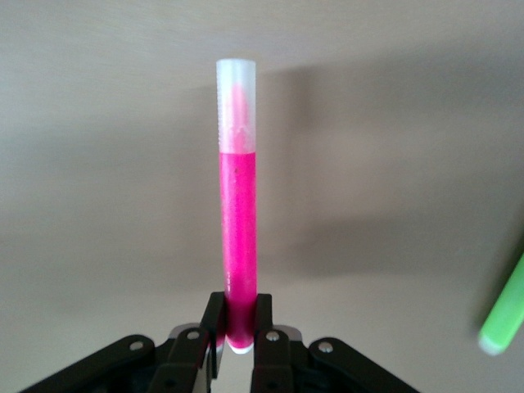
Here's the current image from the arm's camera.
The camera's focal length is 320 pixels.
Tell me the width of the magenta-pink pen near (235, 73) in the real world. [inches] 0.6
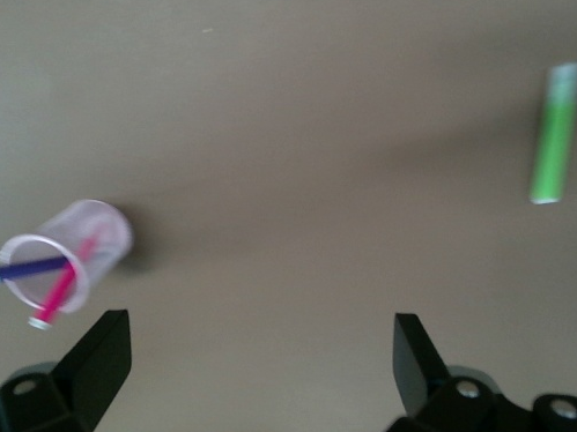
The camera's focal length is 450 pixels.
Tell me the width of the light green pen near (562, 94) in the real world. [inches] 1.2
